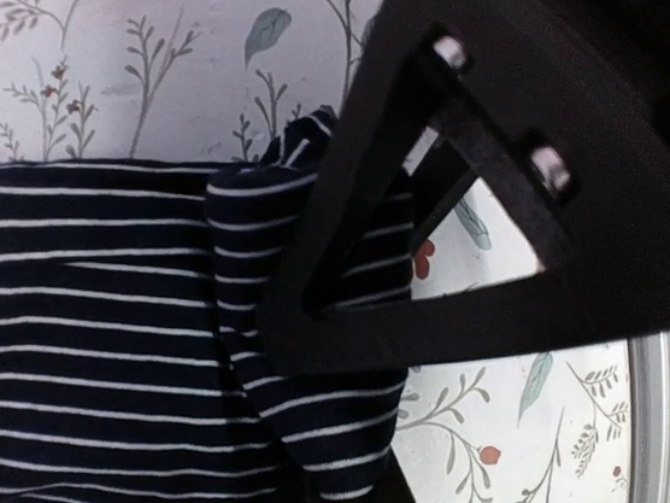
* **straight-line distance the navy underwear at pixel (94,328) to the surface at (104,378) (inches):** 0.5
* **3D dist the surface at (159,226) to the surface at (133,206) (inches):** 0.3
* **the navy underwear at pixel (94,328) z-depth (inches):** 3.3
* **further back: the surface at (497,152) or the surface at (93,3):** surface at (93,3)
* **the surface at (159,226) depth from viewpoint (inches):** 3.6
